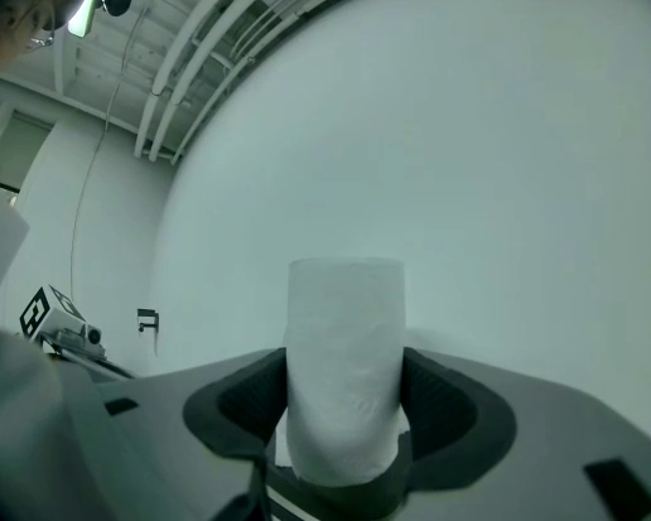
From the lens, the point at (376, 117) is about 0.198m away.
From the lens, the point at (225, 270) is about 0.348m away.
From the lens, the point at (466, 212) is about 0.125m away.
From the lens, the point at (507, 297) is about 0.097m away.
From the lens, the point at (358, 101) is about 0.224m away.
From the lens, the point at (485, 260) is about 0.111m away.
